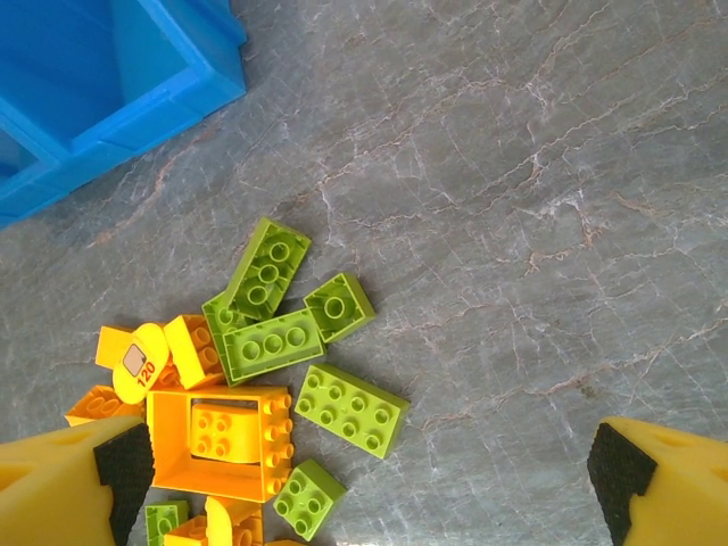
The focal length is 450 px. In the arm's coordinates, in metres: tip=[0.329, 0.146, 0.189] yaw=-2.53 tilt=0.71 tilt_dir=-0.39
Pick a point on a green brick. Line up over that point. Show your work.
Green brick: pixel (353, 408)
Spot straight below the gripper: (499, 366)
Gap right in the picture ≈ -0.080 m
Gap up in the picture ≈ -0.025 m
Picture right, in the arm's axes = (cos(yaw), sin(yaw)) = (cos(-2.53), sin(-2.53)) = (-0.819, -0.574)
Picture up, in the arm's axes = (-sin(yaw), cos(yaw)) = (0.574, -0.819)
Move = gap right × picture right + gap up × picture up = -0.080 × (-0.819, -0.574) + (-0.025) × (0.574, -0.819) = (0.051, 0.066) m
Goal = tip + move = (0.329, 0.146) + (0.051, 0.066) = (0.380, 0.212) m
Length of the move = √(0.051² + 0.066²) = 0.083 m
Lined up before moving (within 0.02 m)? 0.083 ≥ 0.02, so no
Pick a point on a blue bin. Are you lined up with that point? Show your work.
Blue bin: pixel (105, 79)
Spot straight below the gripper: (499, 366)
Gap right in the picture ≈ -0.308 m
Gap up in the picture ≈ 0.229 m
Picture right, in the arm's axes = (cos(yaw), sin(yaw)) = (cos(-2.53), sin(-2.53)) = (-0.819, -0.574)
Picture up, in the arm's axes = (-sin(yaw), cos(yaw)) = (0.574, -0.819)
Move = gap right × picture right + gap up × picture up = -0.308 × (-0.819, -0.574) + 0.229 × (0.574, -0.819) = (0.384, -0.011) m
Goal = tip + move = (0.329, 0.146) + (0.384, -0.011) = (0.713, 0.135) m
Length of the move = √(0.384² + (-0.011)²) = 0.384 m
Lined up (within 0.02 m)? 0.384 ≥ 0.02, so no
